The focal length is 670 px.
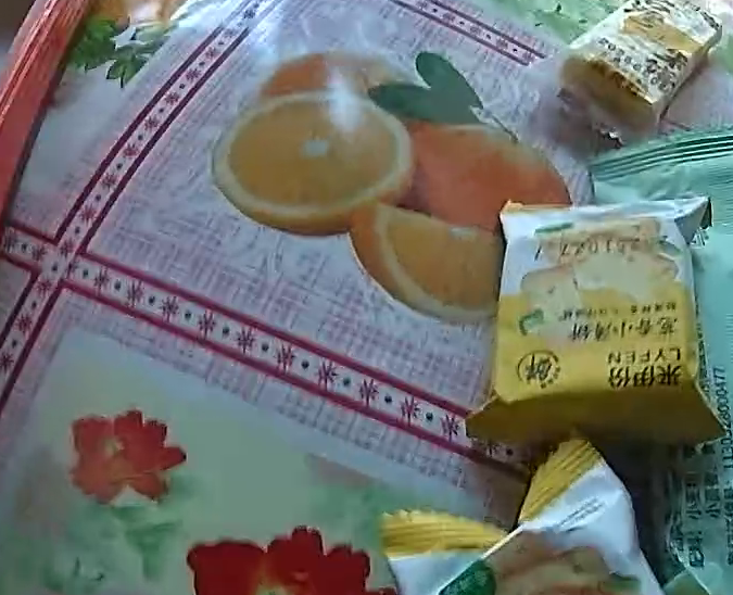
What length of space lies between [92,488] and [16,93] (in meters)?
0.085

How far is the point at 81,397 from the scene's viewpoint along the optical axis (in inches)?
5.11

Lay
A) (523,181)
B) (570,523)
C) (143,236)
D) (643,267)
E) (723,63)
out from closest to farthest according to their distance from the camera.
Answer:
(570,523) → (643,267) → (143,236) → (523,181) → (723,63)

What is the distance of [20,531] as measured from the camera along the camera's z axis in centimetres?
11.8

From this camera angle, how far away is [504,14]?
203mm

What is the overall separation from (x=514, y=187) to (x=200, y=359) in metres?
0.088

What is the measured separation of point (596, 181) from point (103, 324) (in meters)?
0.125

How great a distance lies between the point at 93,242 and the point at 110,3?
93 millimetres

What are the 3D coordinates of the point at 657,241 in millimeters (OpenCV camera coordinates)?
(58, -13, 127)

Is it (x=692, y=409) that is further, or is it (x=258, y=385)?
(x=258, y=385)

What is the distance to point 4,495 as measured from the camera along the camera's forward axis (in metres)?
0.121

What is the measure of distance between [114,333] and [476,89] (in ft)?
0.377

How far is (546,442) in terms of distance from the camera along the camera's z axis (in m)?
0.126

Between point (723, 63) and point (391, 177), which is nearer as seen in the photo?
point (391, 177)

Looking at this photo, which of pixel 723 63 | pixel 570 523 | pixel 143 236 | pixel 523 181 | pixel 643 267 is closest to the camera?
pixel 570 523

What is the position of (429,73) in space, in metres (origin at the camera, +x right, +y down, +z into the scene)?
(0.015, -0.064, 0.182)

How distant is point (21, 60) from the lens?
0.427ft

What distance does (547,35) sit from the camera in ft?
0.662

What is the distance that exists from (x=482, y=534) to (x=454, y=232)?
2.84 inches

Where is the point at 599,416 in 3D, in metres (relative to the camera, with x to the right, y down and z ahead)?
(0.044, 0.022, 0.119)

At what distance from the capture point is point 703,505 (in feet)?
0.357

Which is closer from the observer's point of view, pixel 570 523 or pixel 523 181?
pixel 570 523

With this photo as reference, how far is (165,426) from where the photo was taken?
0.128 metres
